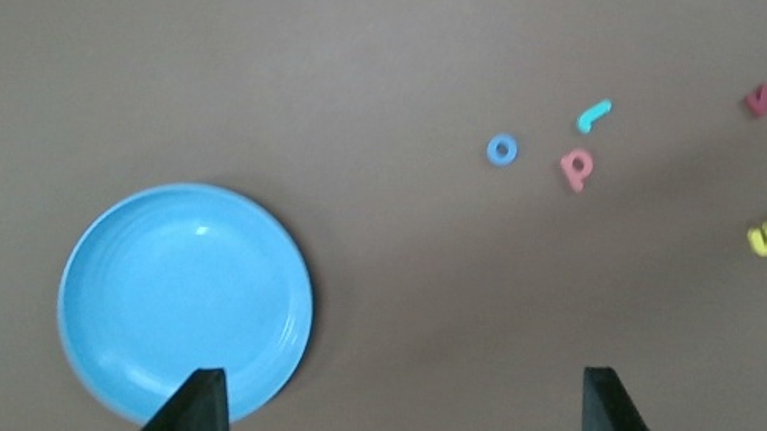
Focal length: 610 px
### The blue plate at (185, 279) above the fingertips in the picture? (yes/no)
yes

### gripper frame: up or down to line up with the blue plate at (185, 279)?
down

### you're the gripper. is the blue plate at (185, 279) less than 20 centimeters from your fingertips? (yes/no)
no

